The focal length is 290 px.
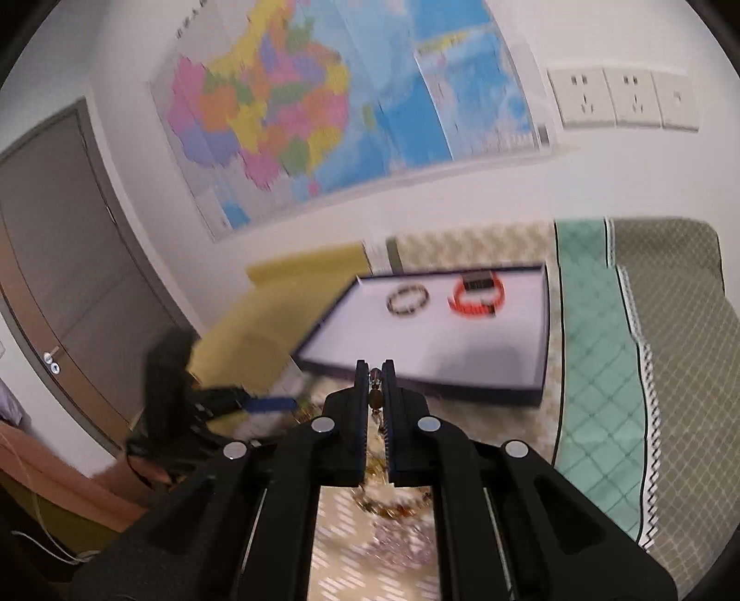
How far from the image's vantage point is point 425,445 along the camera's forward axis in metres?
0.072

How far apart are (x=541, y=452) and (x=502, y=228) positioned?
1.086 ft

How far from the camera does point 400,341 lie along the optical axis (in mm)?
349

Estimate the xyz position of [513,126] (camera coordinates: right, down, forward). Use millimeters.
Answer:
(197, -238, 310)

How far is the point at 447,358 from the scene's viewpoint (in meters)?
0.296

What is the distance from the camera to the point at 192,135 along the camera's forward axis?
22.68 inches

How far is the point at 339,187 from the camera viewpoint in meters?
0.508

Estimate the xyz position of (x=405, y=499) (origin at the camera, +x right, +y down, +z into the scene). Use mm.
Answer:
(26, 164, 187)

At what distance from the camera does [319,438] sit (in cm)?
7.2

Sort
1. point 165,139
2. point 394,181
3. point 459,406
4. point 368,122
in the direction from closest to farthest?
1. point 459,406
2. point 368,122
3. point 394,181
4. point 165,139

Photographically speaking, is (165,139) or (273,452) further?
(165,139)

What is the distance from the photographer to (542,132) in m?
0.293

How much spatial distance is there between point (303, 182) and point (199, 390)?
0.437 metres

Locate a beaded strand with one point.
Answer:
(374, 398)

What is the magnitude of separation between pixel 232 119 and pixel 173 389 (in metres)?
0.597

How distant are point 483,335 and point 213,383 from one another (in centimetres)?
43.5

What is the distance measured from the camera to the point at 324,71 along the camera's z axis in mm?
360

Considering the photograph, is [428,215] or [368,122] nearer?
[368,122]
